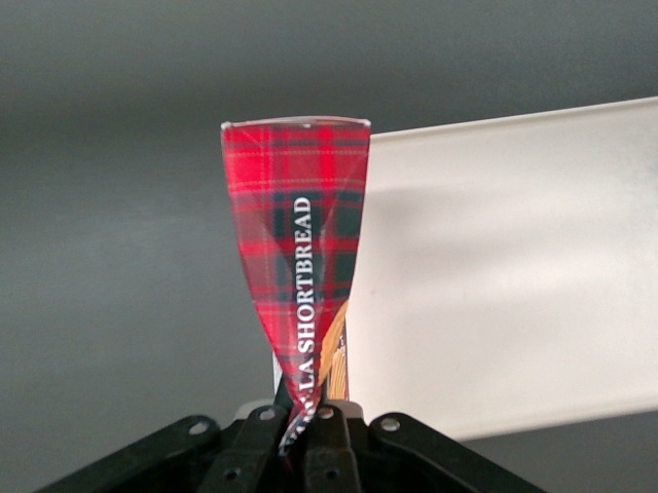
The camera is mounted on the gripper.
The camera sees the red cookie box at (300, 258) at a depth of 0.108 metres.
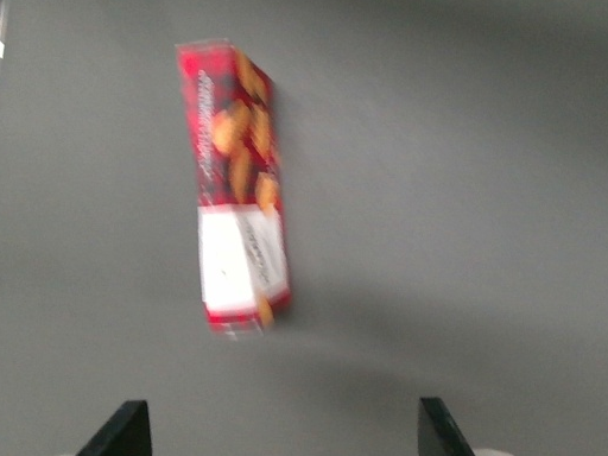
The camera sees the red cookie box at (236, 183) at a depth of 0.362 metres.
